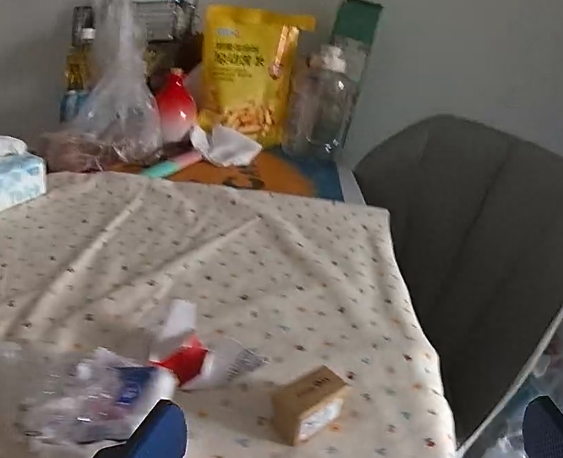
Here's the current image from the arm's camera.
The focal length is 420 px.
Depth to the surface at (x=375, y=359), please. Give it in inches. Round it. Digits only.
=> 13
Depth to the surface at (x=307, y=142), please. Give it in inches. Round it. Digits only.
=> 33
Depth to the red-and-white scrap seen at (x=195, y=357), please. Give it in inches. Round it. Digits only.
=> 11
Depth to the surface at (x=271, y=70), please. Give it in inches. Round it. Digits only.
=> 31
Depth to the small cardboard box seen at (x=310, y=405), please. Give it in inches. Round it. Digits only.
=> 9
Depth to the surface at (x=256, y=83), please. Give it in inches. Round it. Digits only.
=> 31
